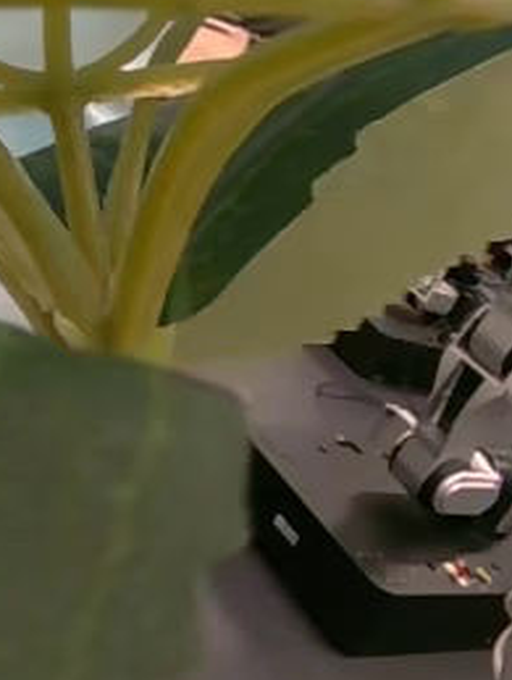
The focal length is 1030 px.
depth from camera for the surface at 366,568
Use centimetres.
Maybe 216 cm.

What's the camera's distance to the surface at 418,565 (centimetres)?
228 cm.

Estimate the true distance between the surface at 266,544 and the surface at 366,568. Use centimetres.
About 29 cm, straight-line.

